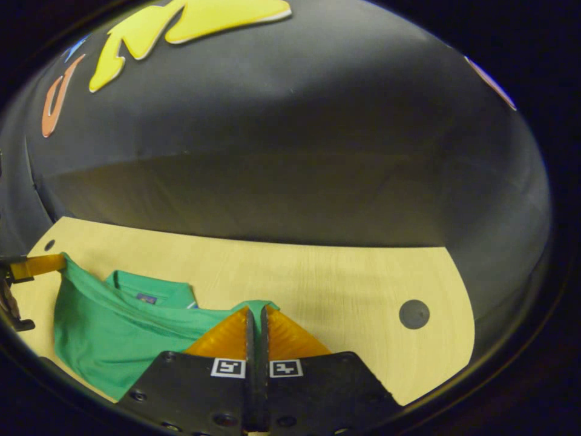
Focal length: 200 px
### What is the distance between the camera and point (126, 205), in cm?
25.7 centimetres

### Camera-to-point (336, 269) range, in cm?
26.2 centimetres

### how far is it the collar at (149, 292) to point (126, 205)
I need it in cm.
18.9 centimetres

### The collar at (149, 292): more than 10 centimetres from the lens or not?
yes

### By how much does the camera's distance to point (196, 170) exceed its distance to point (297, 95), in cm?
6.2 centimetres

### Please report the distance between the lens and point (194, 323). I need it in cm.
17.0 centimetres

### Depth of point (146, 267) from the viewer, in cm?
23.5 centimetres

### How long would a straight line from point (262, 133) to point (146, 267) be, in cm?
27.8 centimetres

